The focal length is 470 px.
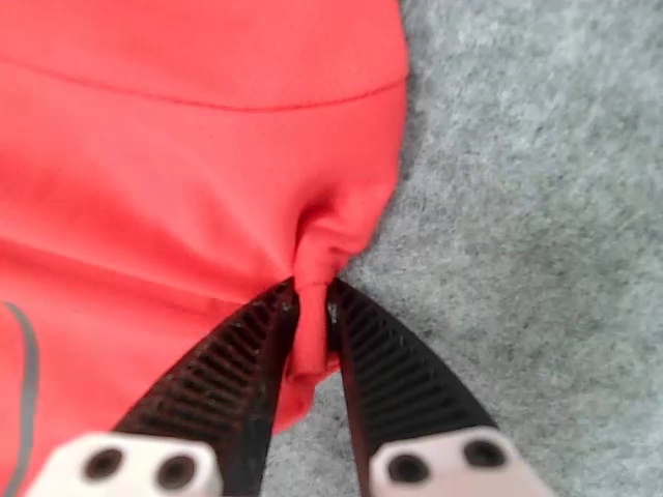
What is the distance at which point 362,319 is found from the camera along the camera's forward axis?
112mm

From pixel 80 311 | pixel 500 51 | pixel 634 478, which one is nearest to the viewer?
pixel 500 51

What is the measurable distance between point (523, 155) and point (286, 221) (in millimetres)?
58

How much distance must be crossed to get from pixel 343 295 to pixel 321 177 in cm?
3.1

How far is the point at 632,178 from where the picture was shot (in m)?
0.112

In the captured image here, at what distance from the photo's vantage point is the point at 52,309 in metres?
0.124

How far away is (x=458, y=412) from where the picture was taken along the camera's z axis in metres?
0.086

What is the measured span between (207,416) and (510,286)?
0.267 feet

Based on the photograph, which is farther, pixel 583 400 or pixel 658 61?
pixel 583 400

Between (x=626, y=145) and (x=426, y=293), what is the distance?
5.8 centimetres

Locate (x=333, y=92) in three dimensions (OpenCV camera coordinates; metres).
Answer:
(0.002, -0.033, 0.104)

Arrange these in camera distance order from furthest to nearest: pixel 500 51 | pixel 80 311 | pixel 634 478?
pixel 634 478, pixel 80 311, pixel 500 51

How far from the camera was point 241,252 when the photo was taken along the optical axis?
0.121 m

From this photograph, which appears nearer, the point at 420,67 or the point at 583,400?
the point at 420,67

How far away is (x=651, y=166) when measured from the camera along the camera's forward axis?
11.0 cm

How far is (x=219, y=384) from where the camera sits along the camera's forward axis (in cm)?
9.4

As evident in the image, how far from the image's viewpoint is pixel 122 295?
0.409ft

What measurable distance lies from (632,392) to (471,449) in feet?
0.296

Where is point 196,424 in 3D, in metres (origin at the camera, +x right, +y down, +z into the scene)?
(-0.023, 0.033, 0.084)

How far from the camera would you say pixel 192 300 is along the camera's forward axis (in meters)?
0.128

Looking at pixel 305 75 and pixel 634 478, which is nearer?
pixel 305 75

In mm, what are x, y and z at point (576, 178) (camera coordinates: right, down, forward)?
(59, -15, 112)

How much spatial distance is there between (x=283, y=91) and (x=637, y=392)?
13.1 cm
